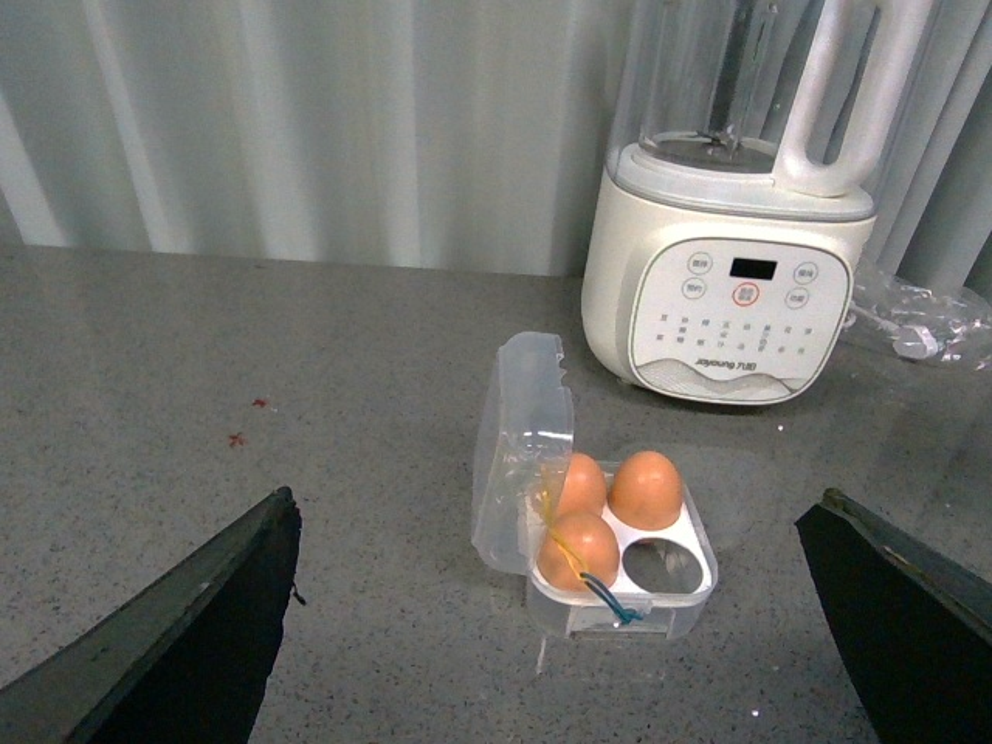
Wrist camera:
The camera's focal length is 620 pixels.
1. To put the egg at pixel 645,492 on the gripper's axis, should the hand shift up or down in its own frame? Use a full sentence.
For pointing at the egg at pixel 645,492, the required vertical shift in the tool frame is down.
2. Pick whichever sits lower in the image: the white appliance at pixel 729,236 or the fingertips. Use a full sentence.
In the image, the fingertips appear lower than the white appliance at pixel 729,236.
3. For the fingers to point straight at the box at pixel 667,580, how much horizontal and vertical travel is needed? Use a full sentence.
Lining the jaws up with the box at pixel 667,580 requires a translation of 8.2 cm right and 18.3 cm down.
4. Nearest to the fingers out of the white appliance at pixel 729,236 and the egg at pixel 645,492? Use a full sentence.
From the fingertips, the nearer of the white appliance at pixel 729,236 and the egg at pixel 645,492 is the egg.
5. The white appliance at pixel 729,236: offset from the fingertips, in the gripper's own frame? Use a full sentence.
The TCP reaches the white appliance at pixel 729,236 after a tool-frame translation of 14.9 cm right, 5.4 cm down and 33.2 cm forward.
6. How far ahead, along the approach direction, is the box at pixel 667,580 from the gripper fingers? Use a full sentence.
To be level with the box at pixel 667,580, the gripper must still advance 15.1 cm.
